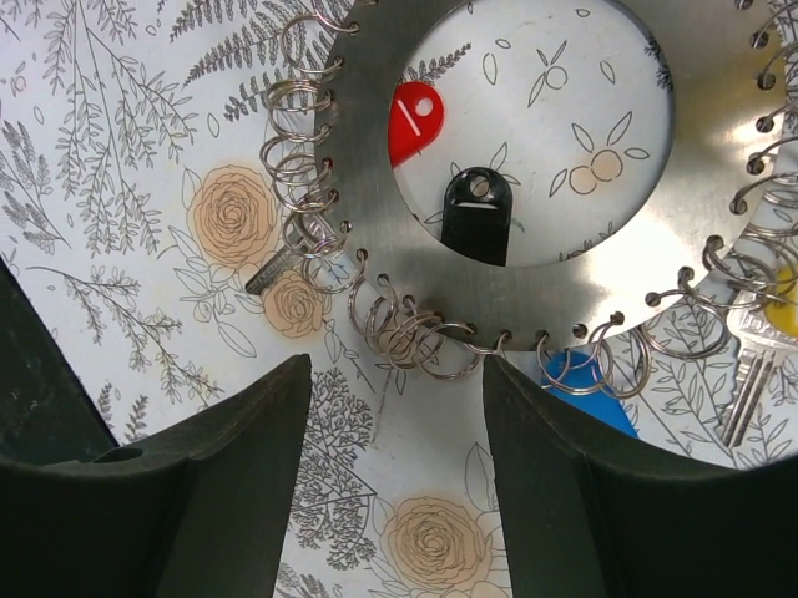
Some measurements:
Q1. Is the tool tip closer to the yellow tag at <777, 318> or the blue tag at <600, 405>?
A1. The blue tag.

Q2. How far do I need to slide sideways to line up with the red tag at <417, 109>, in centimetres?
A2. Right: 0.7 centimeters.

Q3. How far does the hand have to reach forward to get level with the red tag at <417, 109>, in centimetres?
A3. 7.4 centimeters.

